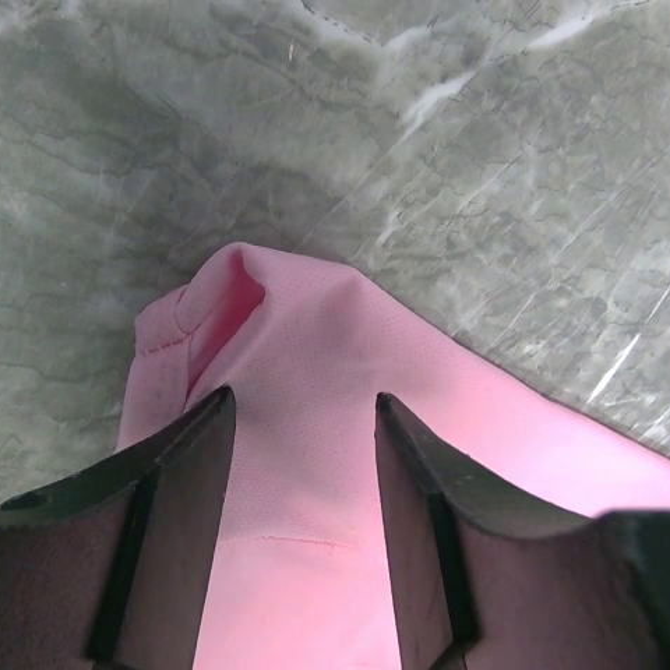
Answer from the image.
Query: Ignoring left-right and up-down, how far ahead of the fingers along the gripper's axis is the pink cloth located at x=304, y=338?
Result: Approx. 0.014 metres.
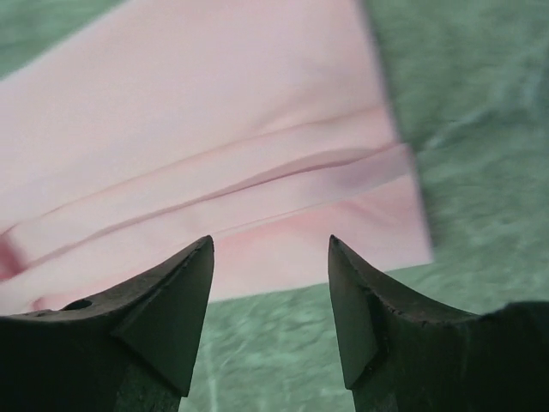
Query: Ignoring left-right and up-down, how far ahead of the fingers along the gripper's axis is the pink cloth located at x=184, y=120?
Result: Approx. 0.118 metres.
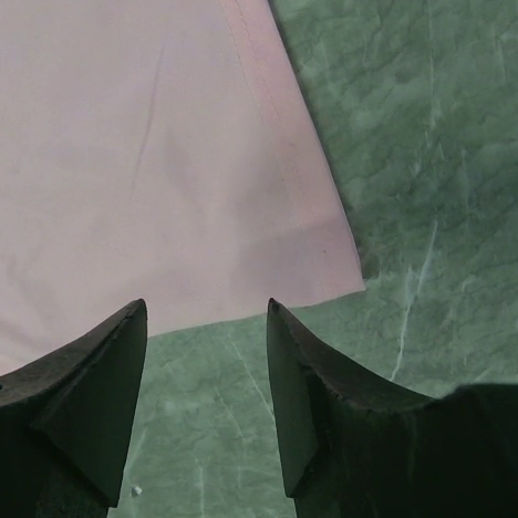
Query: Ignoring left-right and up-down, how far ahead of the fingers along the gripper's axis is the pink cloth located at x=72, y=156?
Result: Approx. 0.093 metres.
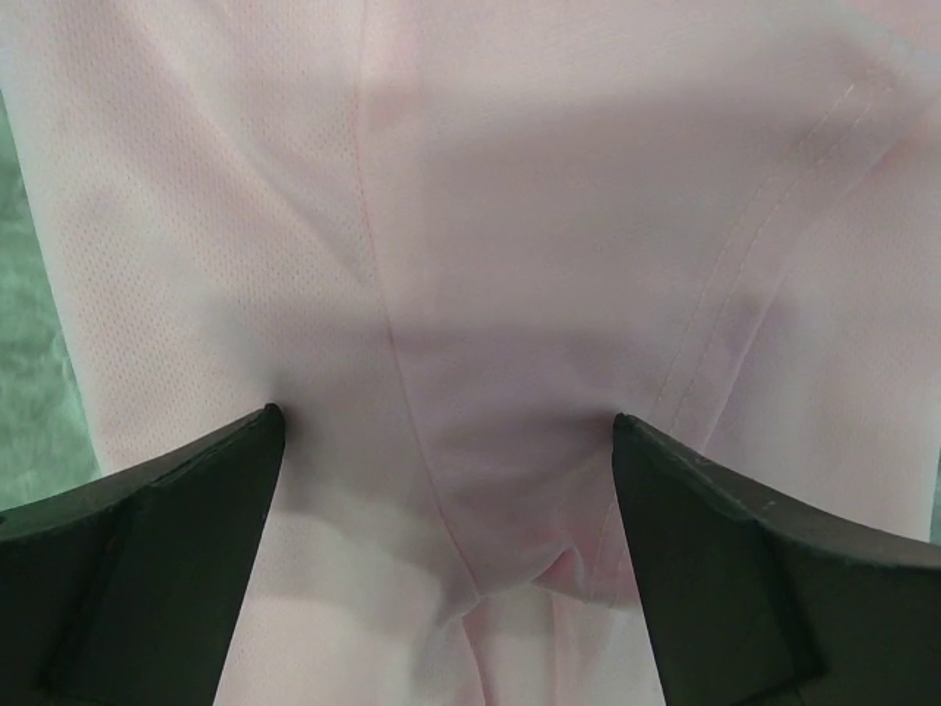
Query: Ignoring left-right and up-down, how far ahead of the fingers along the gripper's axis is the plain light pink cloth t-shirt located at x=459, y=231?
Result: Approx. 0.031 metres.
